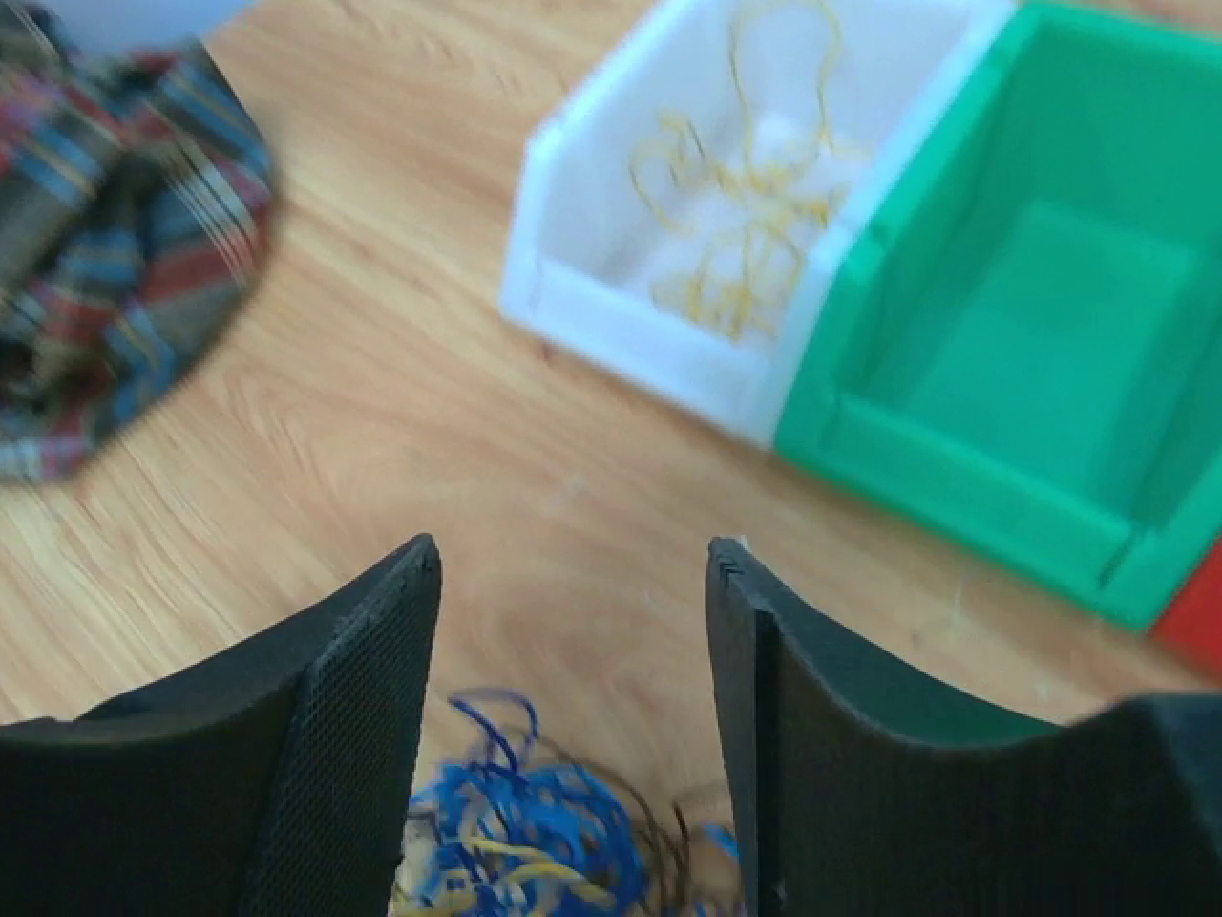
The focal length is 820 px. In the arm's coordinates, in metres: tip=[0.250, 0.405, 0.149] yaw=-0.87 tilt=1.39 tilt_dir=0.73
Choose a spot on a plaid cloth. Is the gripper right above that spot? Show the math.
Plaid cloth: pixel (39, 186)
Where the gripper would land: (654, 724)
Offset right in the picture ≈ -0.231 m
Offset up in the picture ≈ 0.194 m
Picture right, in the arm's axes = (cos(yaw), sin(yaw)) = (cos(-0.87), sin(-0.87)) = (0.645, -0.764)
Picture up, in the arm's axes = (-sin(yaw), cos(yaw)) = (0.764, 0.645)
Move = offset right · picture right + offset up · picture up = -0.231 · (0.645, -0.764) + 0.194 · (0.764, 0.645) = (-0.001, 0.302) m
Target = tip + move = (0.250, 0.405) + (-0.001, 0.302) = (0.249, 0.707) m
Distance to move = √((-0.001)² + 0.302²) = 0.302 m
Lined up (within 0.02 m)? 0.302 ≥ 0.02, so no
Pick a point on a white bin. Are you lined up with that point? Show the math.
White bin: pixel (684, 354)
Where the gripper would land: (654, 724)
Offset right in the picture ≈ 0.018 m
Offset up in the picture ≈ 0.116 m
Picture right, in the arm's axes = (cos(yaw), sin(yaw)) = (cos(-0.87), sin(-0.87)) = (0.645, -0.764)
Picture up, in the arm's axes = (-sin(yaw), cos(yaw)) = (0.764, 0.645)
Move = offset right · picture right + offset up · picture up = 0.018 · (0.645, -0.764) + 0.116 · (0.764, 0.645) = (0.100, 0.061) m
Target = tip + move = (0.250, 0.405) + (0.100, 0.061) = (0.350, 0.466) m
Distance to move = √(0.100² + 0.061²) = 0.117 m
Lined up (within 0.02 m)? 0.117 ≥ 0.02, so no
